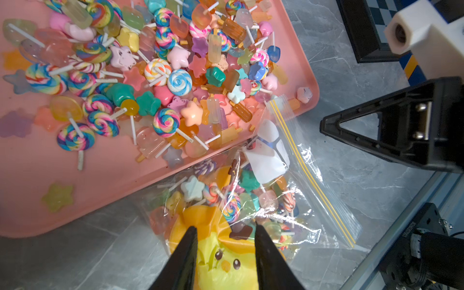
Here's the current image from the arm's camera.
Which ways, and how much each, should the gripper shift so its fingertips land on the yellow chick seen at (226, 261)?
left 0.001 meters; down 0.045 meters; forward 0.011 meters
